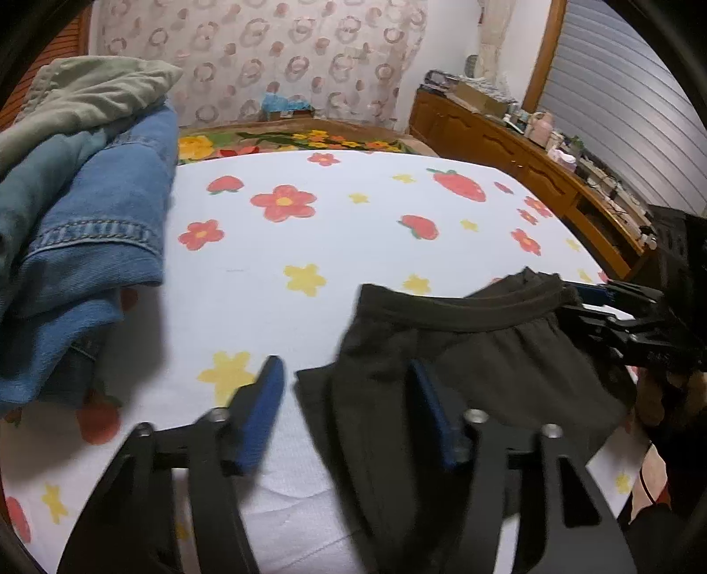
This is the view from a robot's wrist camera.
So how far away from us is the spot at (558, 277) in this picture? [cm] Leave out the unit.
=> 18.7
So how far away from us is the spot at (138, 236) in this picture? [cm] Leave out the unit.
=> 7.7
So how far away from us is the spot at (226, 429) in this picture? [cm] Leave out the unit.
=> 6.8
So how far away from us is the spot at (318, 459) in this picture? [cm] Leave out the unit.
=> 10.2
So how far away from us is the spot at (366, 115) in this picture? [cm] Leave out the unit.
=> 171.7
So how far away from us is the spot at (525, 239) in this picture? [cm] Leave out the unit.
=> 25.8
